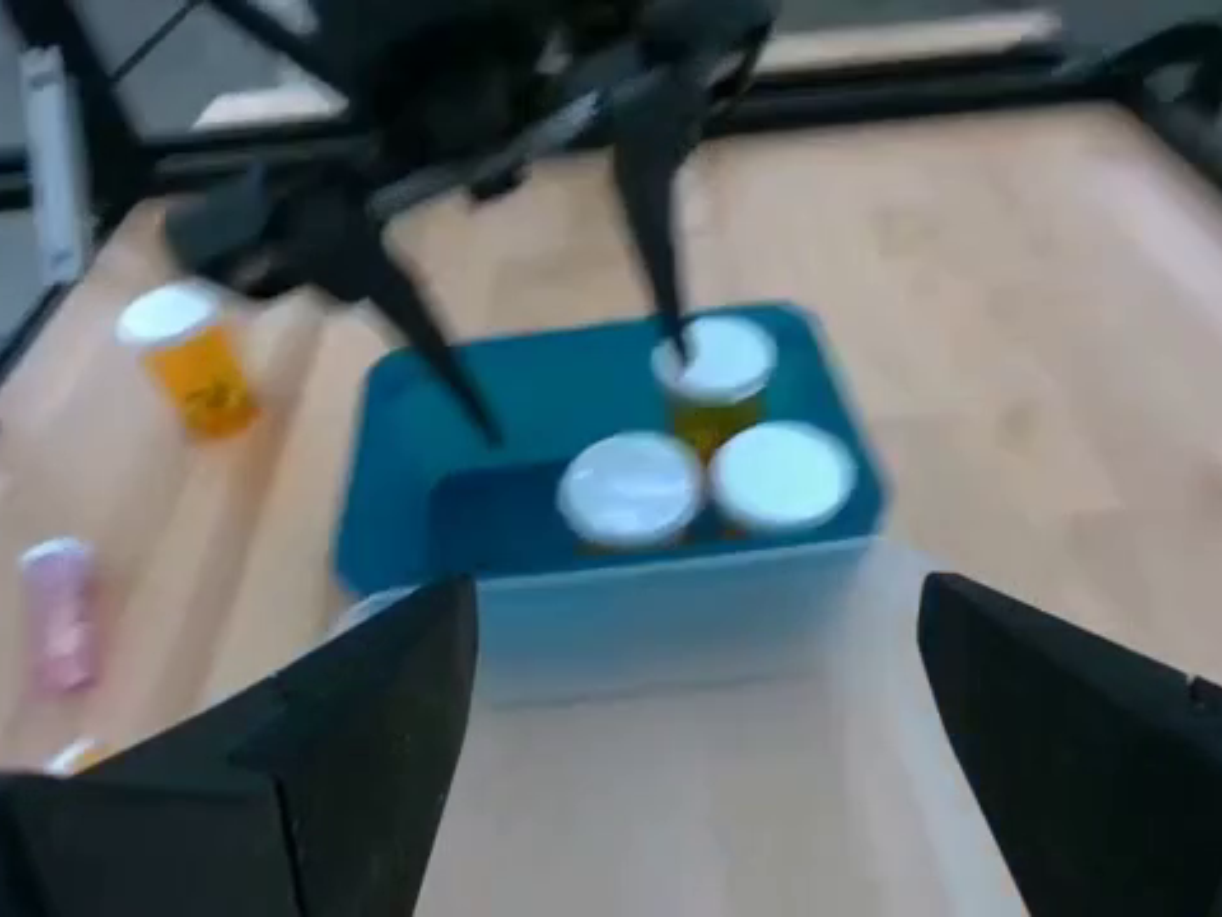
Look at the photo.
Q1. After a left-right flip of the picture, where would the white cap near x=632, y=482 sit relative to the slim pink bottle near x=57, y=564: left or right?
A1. left

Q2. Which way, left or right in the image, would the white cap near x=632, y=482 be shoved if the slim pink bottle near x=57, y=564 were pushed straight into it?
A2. right

